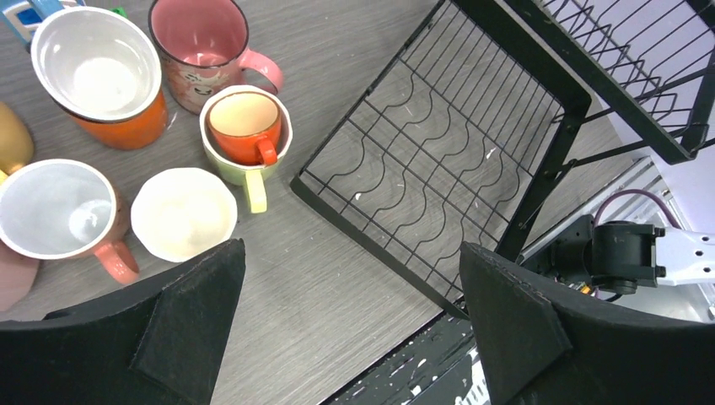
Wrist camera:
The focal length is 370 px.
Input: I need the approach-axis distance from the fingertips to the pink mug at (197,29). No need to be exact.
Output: 30 centimetres
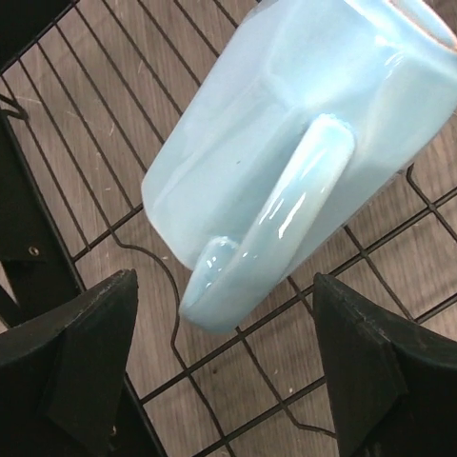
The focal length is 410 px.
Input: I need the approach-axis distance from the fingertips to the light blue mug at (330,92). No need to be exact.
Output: 2 centimetres
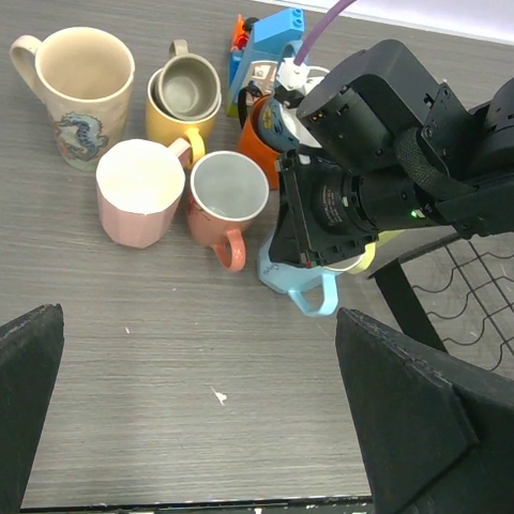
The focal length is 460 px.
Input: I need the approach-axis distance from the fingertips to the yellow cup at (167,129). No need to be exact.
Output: 34 centimetres
